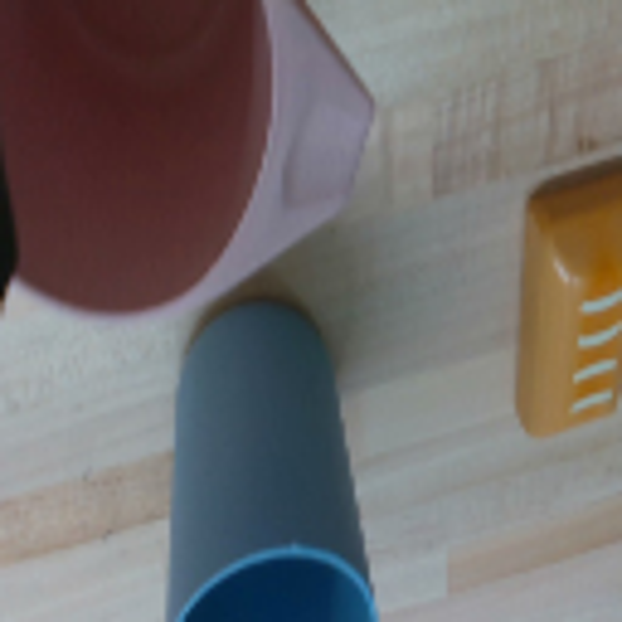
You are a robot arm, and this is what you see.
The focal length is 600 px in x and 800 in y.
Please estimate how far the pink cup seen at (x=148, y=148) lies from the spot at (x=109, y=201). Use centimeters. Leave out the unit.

2.5

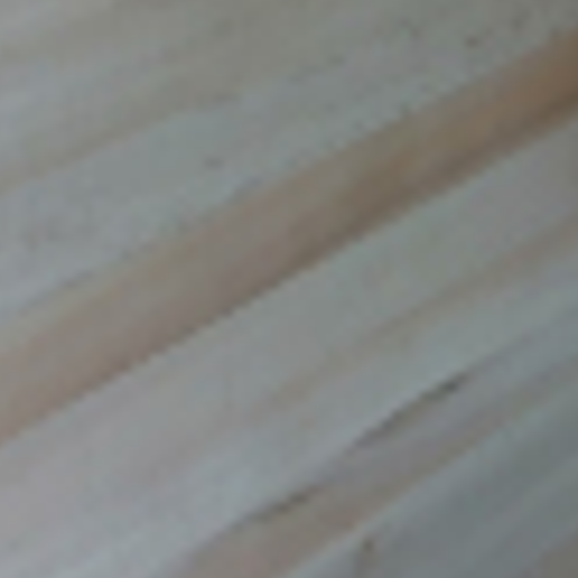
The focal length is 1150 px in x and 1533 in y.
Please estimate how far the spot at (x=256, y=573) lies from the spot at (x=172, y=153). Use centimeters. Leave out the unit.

15.7

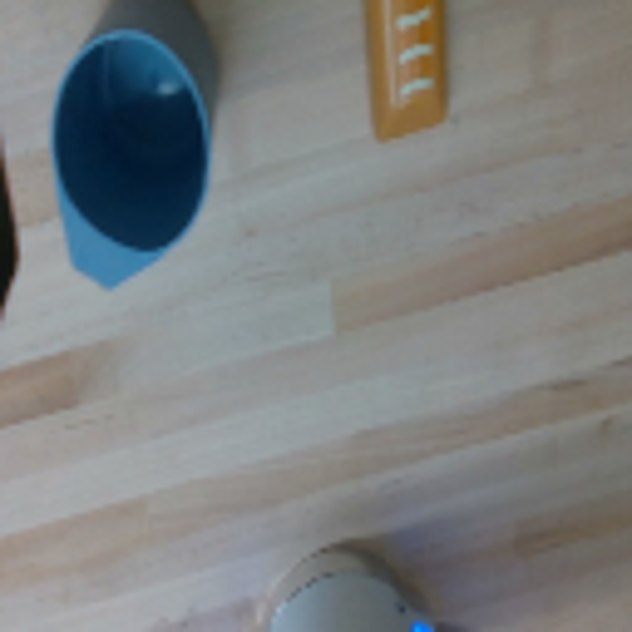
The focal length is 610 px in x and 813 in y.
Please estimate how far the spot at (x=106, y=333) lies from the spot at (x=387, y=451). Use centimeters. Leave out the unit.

23.5

